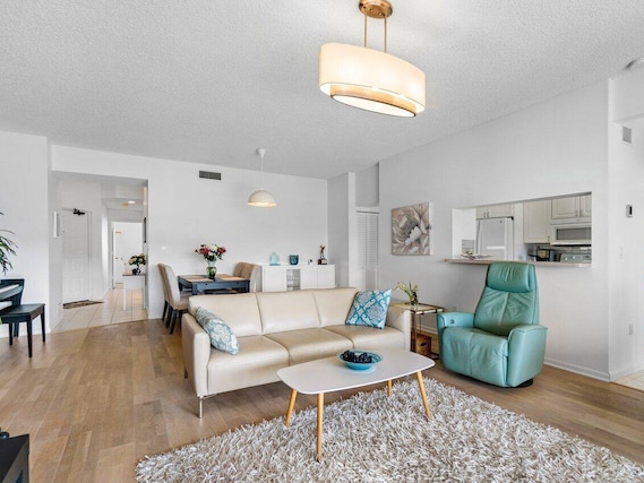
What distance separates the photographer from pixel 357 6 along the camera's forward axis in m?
2.21

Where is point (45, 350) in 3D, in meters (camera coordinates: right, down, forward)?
(-3.26, 1.28, 3.88)

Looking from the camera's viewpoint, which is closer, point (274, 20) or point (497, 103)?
point (274, 20)

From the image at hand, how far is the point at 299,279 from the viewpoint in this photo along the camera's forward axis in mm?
6756

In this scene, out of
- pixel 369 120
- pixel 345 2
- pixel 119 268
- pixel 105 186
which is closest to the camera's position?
pixel 345 2

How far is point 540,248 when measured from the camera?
18.2 ft

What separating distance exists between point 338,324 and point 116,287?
950cm

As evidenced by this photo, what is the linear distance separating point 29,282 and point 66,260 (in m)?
3.16

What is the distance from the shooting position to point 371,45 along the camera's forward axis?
8.71 ft

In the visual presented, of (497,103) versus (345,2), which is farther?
(497,103)

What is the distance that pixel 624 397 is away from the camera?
2842 mm

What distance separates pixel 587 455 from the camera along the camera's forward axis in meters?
2.01

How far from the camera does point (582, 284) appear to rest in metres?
3.41

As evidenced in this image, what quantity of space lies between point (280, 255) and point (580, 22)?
18.5ft

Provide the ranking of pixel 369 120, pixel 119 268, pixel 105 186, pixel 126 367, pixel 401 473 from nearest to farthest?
pixel 401 473 → pixel 126 367 → pixel 369 120 → pixel 105 186 → pixel 119 268

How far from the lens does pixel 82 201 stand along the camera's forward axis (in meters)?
7.44

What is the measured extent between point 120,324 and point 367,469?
4894mm

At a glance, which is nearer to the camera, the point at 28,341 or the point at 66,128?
the point at 28,341

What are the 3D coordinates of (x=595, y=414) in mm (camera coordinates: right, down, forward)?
(1981, 1256, 2546)

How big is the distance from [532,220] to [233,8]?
5124 mm

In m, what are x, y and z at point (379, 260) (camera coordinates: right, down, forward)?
(1.00, 0.34, 6.00)

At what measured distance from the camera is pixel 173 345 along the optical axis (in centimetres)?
416

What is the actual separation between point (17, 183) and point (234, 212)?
321 cm
